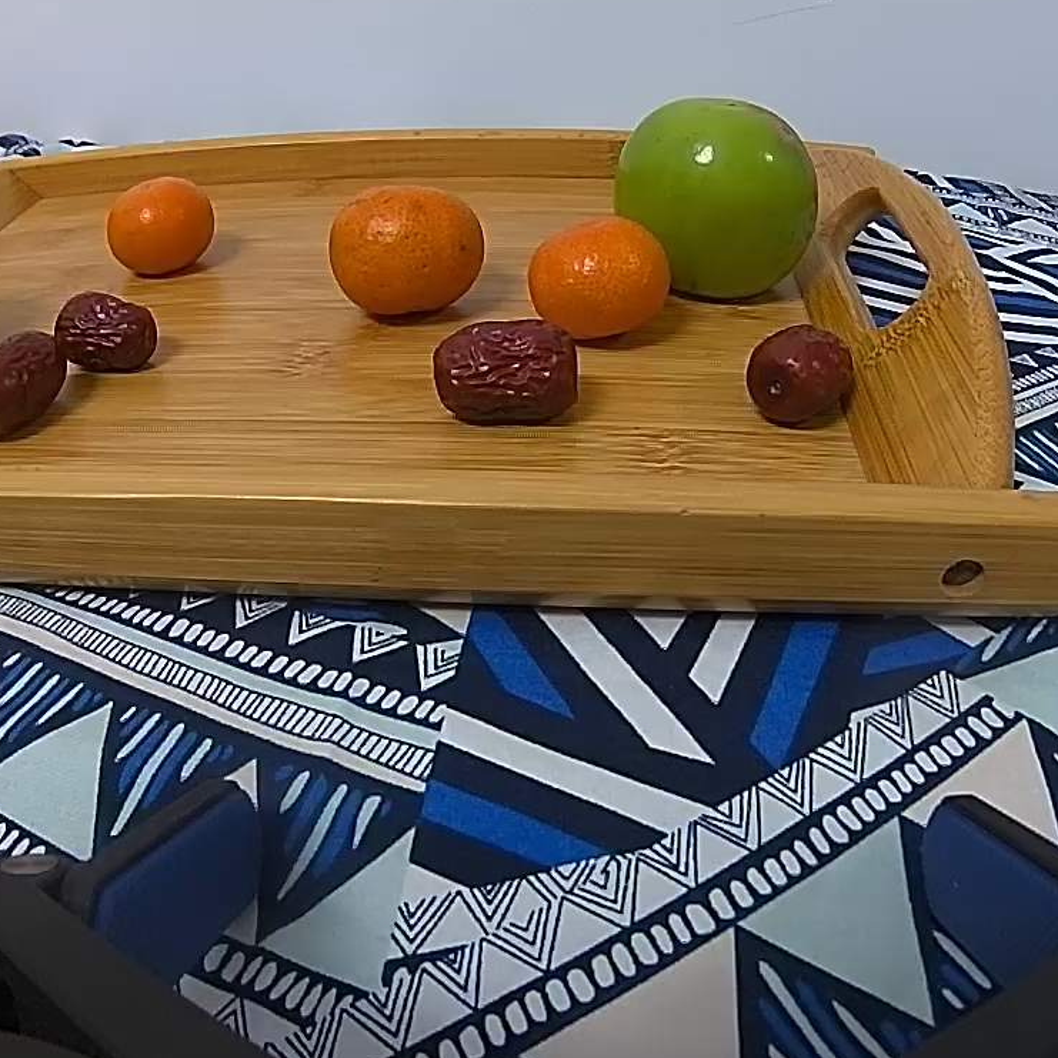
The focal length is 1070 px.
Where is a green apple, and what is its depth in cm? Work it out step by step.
Position in the image: (714, 174)
Edge pixels: (616, 199), (815, 199)
Apparent span = 815 - 616 = 199 px
Physical span ≈ 5.4 cm
Depth = focal length × physical span / apparent span = 1070 × 5.4 / 199 = 29.0 cm
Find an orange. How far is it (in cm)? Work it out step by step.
Position in the image: (594, 279)
Edge pixels: (530, 298), (666, 259)
Apparent span = √((666 - 530)² + (298 - 259)²) = 141 px
Physical span ≈ 3.4 cm
Depth = focal length × physical span / apparent span = 1070 × 3.4 / 141 = 25.8 cm
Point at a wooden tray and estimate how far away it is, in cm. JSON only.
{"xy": [246, 400], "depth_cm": 24.2}
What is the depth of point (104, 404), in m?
0.24
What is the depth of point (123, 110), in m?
0.55
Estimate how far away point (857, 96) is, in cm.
52.7
